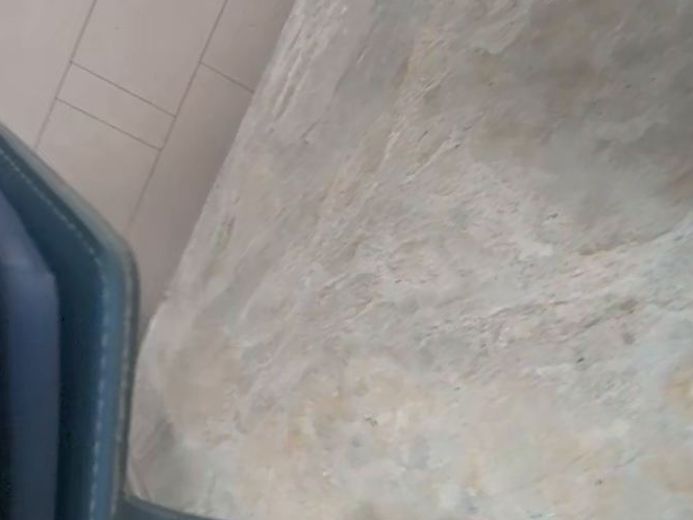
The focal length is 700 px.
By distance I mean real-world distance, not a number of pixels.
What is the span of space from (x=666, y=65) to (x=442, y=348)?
16.5cm

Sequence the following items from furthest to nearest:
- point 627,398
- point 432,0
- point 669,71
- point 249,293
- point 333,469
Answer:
point 249,293, point 432,0, point 333,469, point 669,71, point 627,398

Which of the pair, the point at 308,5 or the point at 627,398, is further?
the point at 308,5

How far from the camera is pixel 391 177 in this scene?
0.481m

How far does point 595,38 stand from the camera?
39.0 centimetres

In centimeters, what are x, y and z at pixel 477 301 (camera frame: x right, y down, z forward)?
(6.4, 2.1, 38.7)

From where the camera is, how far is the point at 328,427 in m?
0.441

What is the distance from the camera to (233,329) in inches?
22.43

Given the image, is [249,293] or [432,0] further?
[249,293]

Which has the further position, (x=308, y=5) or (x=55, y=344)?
(x=308, y=5)

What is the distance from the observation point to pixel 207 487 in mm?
523

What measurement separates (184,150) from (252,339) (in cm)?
28.2

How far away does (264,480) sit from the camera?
473mm

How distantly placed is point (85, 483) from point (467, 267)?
0.326 m

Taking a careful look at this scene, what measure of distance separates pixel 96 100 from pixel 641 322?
558mm

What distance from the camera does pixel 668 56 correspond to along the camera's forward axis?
0.353m

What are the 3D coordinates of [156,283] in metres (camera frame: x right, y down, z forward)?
(-0.218, 0.027, 0.762)

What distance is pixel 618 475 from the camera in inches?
11.92

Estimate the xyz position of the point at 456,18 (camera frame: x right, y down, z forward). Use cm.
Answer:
(6.7, -14.8, 48.3)

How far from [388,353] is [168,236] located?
409 mm

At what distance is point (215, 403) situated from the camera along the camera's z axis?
21.76 inches

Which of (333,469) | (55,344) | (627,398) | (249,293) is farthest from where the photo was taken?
(249,293)

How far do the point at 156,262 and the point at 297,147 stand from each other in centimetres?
25.7
